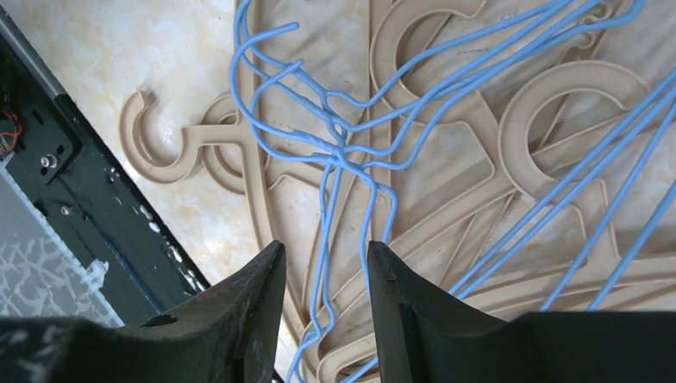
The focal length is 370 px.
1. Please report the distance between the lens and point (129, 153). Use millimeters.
approx. 313 mm
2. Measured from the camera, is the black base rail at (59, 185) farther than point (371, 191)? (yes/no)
yes
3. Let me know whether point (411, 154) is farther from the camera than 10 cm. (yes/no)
yes
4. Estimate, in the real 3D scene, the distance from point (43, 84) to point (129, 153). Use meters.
approx. 0.115 m
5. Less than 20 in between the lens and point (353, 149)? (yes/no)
yes
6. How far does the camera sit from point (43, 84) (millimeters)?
approx. 336 mm
